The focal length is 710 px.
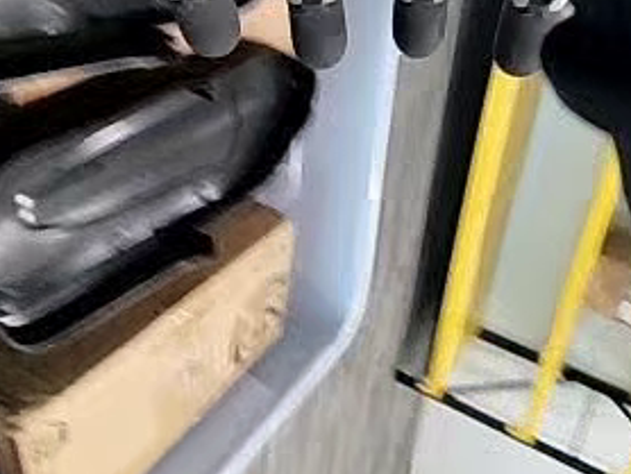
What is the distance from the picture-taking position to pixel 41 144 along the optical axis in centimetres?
35.3

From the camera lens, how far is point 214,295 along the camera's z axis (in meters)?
0.51

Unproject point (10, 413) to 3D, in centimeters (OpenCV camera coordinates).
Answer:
(-16.3, 9.5, 39.8)

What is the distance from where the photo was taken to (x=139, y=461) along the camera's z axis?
0.50 m

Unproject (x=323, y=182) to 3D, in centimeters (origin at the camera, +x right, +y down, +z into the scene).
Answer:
(0.7, -4.5, 57.2)

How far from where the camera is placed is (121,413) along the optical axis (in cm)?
46.3

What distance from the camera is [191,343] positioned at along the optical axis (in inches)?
19.89

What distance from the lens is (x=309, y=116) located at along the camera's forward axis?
53.9cm

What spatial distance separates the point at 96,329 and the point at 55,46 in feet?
0.60

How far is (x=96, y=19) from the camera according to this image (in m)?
0.35

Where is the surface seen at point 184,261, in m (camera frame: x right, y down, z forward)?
(-0.082, 0.015, 0.456)

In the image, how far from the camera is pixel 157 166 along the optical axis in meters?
0.42

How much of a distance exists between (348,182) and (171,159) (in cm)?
17.7

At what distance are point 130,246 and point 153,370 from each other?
9.3 cm

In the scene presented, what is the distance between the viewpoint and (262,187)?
1.710 feet

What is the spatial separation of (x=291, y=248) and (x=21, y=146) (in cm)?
26.6
